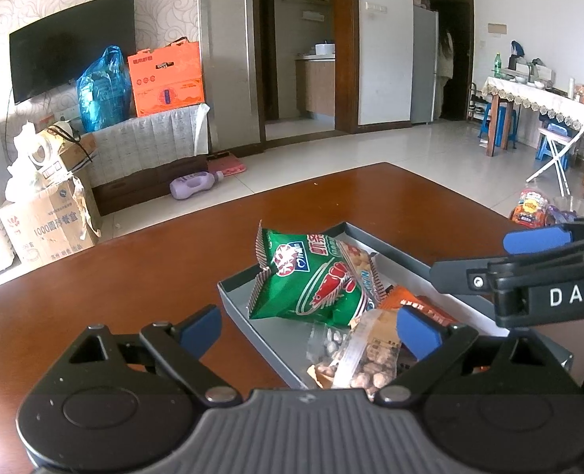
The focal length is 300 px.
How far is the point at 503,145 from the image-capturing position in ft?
7.978

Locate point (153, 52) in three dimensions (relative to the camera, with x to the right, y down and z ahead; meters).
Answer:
(-0.778, -1.006, 1.237)

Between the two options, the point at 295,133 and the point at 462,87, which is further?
the point at 462,87

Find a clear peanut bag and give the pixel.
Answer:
(364, 353)

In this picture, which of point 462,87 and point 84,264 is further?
point 462,87

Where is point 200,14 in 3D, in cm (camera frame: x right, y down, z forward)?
(-67.5, -156.9, 154.5)

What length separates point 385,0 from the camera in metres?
2.105

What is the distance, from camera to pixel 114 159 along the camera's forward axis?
4.704 feet

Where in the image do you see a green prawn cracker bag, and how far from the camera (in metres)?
(313, 282), 0.236 metres

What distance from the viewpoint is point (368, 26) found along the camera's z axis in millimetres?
2195

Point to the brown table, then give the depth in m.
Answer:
(103, 274), 0.355 m

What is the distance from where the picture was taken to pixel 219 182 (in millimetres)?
1800

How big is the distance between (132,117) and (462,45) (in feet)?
14.664

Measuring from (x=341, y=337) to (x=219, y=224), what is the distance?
0.290m

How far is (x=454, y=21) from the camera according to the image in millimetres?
3027

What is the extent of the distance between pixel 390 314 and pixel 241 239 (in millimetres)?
271

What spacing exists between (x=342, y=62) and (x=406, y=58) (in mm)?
850

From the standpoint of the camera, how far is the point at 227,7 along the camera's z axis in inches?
62.90

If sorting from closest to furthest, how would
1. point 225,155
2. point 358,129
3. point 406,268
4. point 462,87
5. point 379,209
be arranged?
1. point 406,268
2. point 379,209
3. point 225,155
4. point 358,129
5. point 462,87

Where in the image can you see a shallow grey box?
(238, 302)

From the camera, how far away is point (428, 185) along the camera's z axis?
54.2cm
